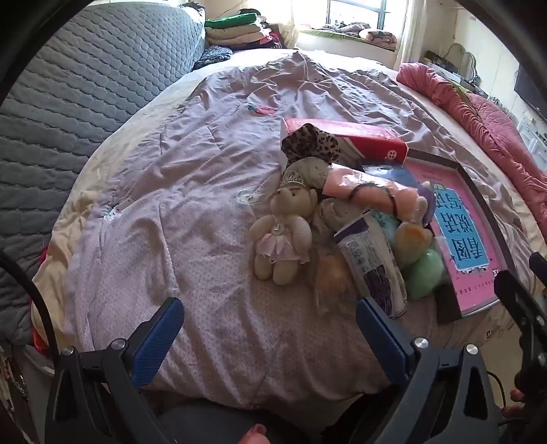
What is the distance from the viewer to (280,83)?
54.4 centimetres

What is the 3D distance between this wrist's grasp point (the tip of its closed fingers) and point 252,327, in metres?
0.076

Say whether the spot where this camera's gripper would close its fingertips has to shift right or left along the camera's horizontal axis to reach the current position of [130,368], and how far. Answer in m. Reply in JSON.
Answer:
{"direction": "left", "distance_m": 0.050}

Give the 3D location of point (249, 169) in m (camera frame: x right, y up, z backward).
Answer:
(-0.036, 0.112, -0.327)

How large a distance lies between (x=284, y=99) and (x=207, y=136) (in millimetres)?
262

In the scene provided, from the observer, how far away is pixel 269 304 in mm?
199

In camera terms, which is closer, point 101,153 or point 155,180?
point 155,180

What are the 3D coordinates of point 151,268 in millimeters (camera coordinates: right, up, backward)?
(-147, -36, -227)

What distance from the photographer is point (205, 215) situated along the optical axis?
265 mm

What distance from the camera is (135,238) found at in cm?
24.8

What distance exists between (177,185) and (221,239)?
14.3cm

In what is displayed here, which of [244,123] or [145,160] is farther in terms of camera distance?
[244,123]

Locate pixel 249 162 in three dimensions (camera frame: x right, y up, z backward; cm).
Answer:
(-3.7, 13.0, -33.7)

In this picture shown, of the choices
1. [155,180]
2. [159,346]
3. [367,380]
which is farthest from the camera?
[155,180]

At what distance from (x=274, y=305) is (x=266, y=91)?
0.615 m

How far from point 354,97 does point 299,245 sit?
665mm

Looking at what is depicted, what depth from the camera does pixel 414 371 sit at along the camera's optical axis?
0.158 feet

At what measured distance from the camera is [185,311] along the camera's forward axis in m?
0.197

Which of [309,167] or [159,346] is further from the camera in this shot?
[309,167]

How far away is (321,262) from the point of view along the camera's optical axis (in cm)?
19.6

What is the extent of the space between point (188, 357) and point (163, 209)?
0.679 ft

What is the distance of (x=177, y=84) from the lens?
658 millimetres

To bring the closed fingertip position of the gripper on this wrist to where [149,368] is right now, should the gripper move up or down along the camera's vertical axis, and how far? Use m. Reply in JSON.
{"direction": "down", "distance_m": 0.017}

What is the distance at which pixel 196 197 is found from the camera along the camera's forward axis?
0.295m

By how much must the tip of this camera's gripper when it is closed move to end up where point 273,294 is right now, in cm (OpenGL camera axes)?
(0.2, -2.1, -7.4)

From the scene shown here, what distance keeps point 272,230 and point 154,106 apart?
2.250 ft

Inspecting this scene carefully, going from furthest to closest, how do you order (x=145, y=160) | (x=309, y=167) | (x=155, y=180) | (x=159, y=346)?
1. (x=145, y=160)
2. (x=155, y=180)
3. (x=309, y=167)
4. (x=159, y=346)
